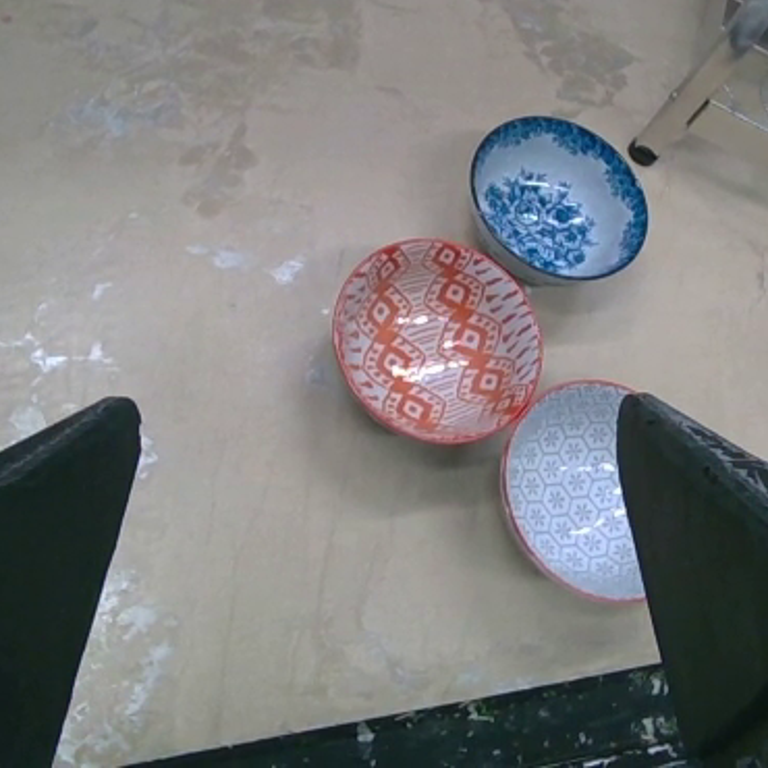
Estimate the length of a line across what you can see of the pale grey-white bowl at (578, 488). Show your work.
Actual span ≈ 10.8 cm
Edges: (563, 385), (576, 593)
Span in pixels = sqrt((576 - 563)^2 + (593 - 385)^2) = 208 px
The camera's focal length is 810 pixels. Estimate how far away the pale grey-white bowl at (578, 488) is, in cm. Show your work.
Depth = focal length * actual span / span in pixels = 810 * 10.8 / 208 = 42.1 cm
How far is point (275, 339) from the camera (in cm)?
47.3
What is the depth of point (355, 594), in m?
0.424
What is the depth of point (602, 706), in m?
0.442
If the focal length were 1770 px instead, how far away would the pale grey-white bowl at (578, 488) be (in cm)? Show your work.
Depth = focal length * actual span / span in pixels = 1770 * 10.8 / 208 = 91.9 cm
